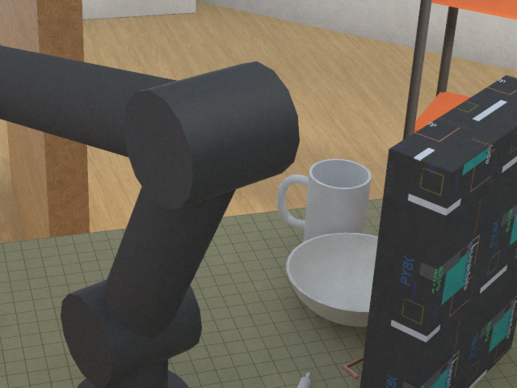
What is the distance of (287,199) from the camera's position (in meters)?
2.895

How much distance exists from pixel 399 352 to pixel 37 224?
1.398m

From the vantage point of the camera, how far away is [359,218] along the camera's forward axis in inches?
48.09

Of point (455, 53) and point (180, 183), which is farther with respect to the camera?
point (455, 53)

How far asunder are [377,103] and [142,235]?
2.698 metres

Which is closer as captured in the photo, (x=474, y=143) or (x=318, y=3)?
(x=474, y=143)

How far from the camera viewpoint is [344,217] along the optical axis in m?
1.210

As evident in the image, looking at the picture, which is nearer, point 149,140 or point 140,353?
point 149,140

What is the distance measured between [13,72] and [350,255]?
0.472 m

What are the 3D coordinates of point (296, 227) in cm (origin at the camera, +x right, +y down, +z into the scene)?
(4.5, 3.9, 126.8)

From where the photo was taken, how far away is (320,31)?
3.962 meters

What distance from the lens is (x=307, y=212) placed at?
1237mm

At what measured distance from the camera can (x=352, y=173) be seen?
1.252 m

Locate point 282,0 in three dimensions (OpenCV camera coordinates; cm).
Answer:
(8.8, -71.3, 401.0)

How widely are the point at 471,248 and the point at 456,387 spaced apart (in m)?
0.168

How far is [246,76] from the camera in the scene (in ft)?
2.419

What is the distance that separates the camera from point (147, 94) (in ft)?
2.343

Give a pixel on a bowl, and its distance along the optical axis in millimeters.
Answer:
[335, 276], 1205 millimeters
